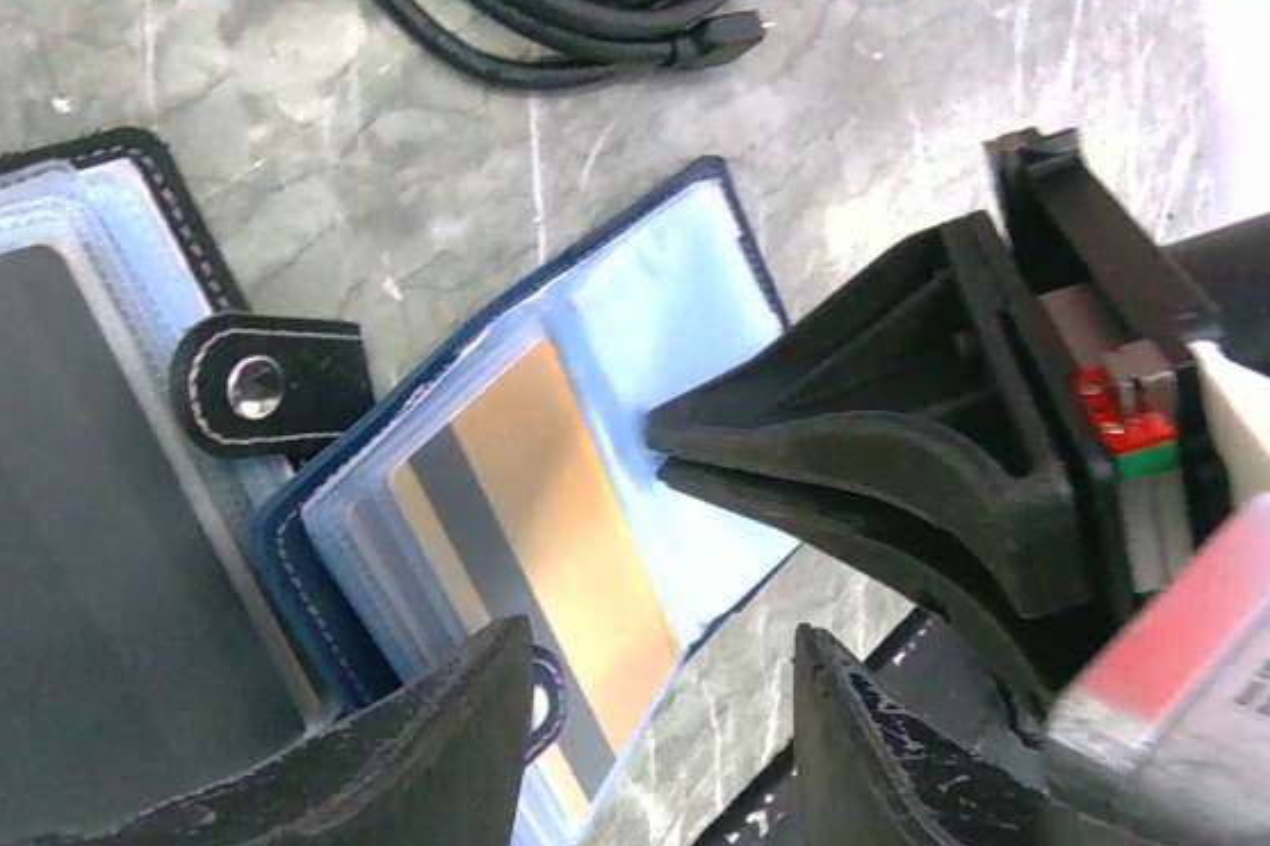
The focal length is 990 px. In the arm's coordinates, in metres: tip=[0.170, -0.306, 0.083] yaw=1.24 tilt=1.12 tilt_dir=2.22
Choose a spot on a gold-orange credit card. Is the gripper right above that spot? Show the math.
Gold-orange credit card: at (507, 498)
Spot straight below the gripper: (661, 641)
Offset right in the picture ≈ 0.007 m (measured in the arm's xy plane; from this camera angle, the point appears left of the landing spot)
Offset up in the picture ≈ 0.020 m
Picture right, in the arm's axes = (cos(yaw), sin(yaw)) = (cos(1.24), sin(1.24)) = (0.325, 0.946)
Picture up, in the arm's axes = (-sin(yaw), cos(yaw)) = (-0.946, 0.325)
Move = offset right * picture right + offset up * picture up = 0.007 * (0.325, 0.946) + 0.020 * (-0.946, 0.325) = (-0.017, 0.013) m
New position = tip + move = (0.170, -0.306) + (-0.017, 0.013) = (0.153, -0.293) m
Length of the move = sqrt((-0.017)^2 + 0.013^2) = 0.021 m
Lined up (within 0.02 m)? 0.021 >= 0.02, so no
